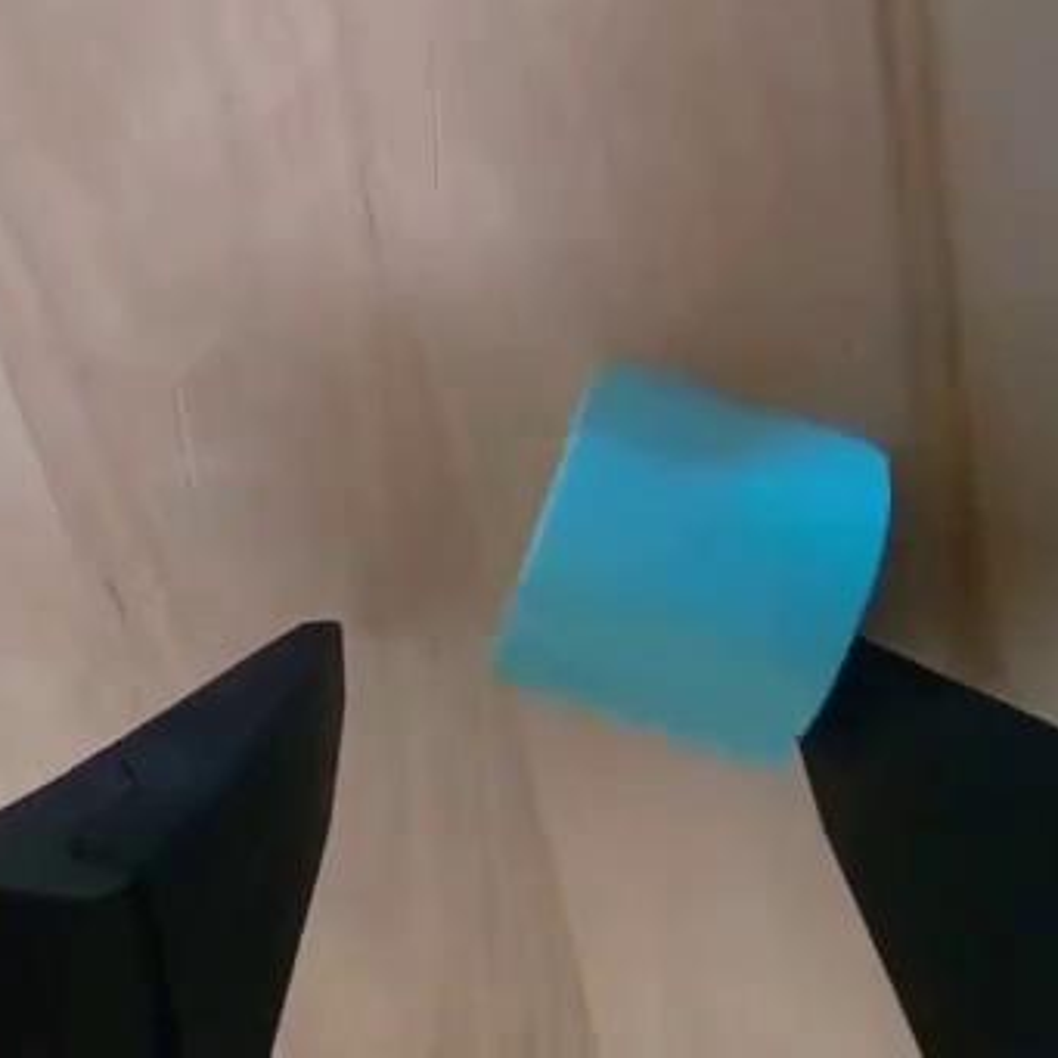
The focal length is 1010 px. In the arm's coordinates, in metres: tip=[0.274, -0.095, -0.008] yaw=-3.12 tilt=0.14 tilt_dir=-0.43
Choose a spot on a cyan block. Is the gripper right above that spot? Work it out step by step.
Cyan block: at (693, 566)
Spot straight below the gripper: (571, 674)
Offset right in the image ≈ 0.010 m
Offset up in the image ≈ 0.020 m
Image right, in the arm's axes = (cos(yaw), sin(yaw)) = (cos(-3.12), sin(-3.12)) = (-1.000, -0.022)
Image up, in the arm's axes = (-sin(yaw), cos(yaw)) = (0.022, -1.000)
Move = offset right · image right + offset up · image up = 0.010 · (-1.000, -0.022) + 0.020 · (0.022, -1.000) = (-0.010, -0.020) m
Target = tip + move = (0.274, -0.095) + (-0.010, -0.020) = (0.264, -0.115) m
Length of the move = √((-0.010)² + (-0.020)²) = 0.022 m
Lined up (within 0.02 m)? 0.022 ≥ 0.02, so no
